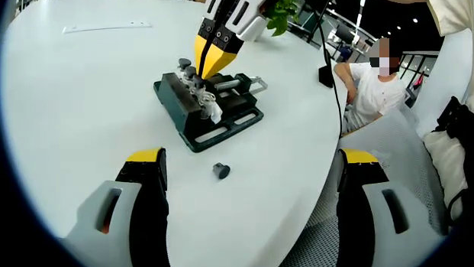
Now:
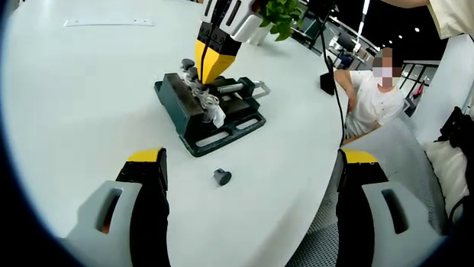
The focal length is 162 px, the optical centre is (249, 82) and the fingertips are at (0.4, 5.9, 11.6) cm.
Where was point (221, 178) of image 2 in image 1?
[219, 172]
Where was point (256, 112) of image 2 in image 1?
[254, 107]
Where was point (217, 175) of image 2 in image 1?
[216, 169]
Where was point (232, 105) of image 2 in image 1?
[229, 101]
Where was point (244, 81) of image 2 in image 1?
[241, 77]
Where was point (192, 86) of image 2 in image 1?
[190, 84]
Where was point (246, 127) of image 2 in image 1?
[244, 122]
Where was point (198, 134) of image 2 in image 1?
[197, 130]
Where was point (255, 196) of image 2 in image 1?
[254, 190]
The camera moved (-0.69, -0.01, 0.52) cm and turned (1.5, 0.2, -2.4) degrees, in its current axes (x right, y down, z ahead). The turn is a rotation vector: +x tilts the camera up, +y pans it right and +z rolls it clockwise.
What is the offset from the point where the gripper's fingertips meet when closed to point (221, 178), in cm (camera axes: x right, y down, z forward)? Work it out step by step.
In image 1: (219, 172)
Lens distortion: too large to triangulate
Depth ≈ 14.6 cm
Right of the camera ≈ -2.9 cm
Down from the camera ≈ 10.1 cm
From the fingertips = (right, down, depth) − fingertips = (-2.9, 10.1, 14.6) − (0.4, 5.9, 11.6) = (-3.3, 4.2, 3.0) cm
Between the fingers? no
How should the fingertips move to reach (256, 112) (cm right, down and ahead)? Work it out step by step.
In image 1: (254, 107)
Lens distortion: small
With the camera's turn undone = (254, 107) rotated by (-1.5, -0.2, 2.4) degrees = (252, 112)
Shift in x = 252 − 256 = -4 px, too small to triangulate
Depth ≈ 28.6 cm
Right of the camera ≈ 1.4 cm
Down from the camera ≈ 5.5 cm
From the fingertips = (right, down, depth) − fingertips = (1.4, 5.5, 28.6) − (0.4, 5.9, 11.6) = (1.0, -0.4, 17.0) cm
Between the fingers? no
